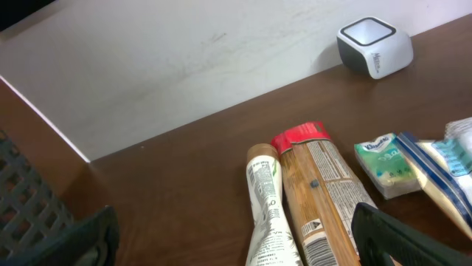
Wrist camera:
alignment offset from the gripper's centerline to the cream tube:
right by 3.4 cm and down by 11.9 cm
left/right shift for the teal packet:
right by 16.4 cm
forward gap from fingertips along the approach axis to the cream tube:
8.1 cm
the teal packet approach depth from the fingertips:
15.7 cm
